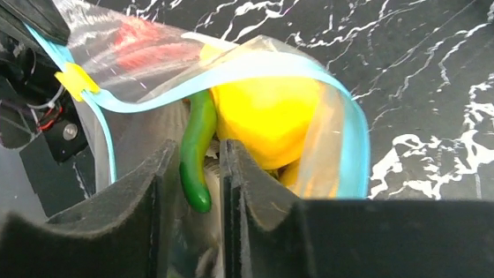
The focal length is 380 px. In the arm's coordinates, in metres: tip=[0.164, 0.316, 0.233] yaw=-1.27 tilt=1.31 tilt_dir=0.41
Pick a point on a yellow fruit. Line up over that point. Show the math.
Yellow fruit: pixel (270, 108)
Spot straight below the gripper: (296, 213)
Error right in the image ≈ 0.021 m (measured in the arm's xy plane; from this camera angle, the point appears left of the landing spot)
Error up in the image ≈ 0.029 m
Image right, in the arm's axes = (cos(yaw), sin(yaw)) = (cos(-1.27), sin(-1.27)) = (0.296, -0.955)
Image up, in the arm's axes = (-sin(yaw), cos(yaw)) = (0.955, 0.296)
Move = error right · image right + error up · image up = 0.021 · (0.296, -0.955) + 0.029 · (0.955, 0.296) = (0.034, -0.011) m
New position = tip + move = (0.164, 0.316) + (0.034, -0.011) = (0.198, 0.305) m
Distance to move = √(0.034² + (-0.011)²) = 0.036 m
Lined up before moving (within 0.02 m)? 0.036 ≥ 0.02, so no
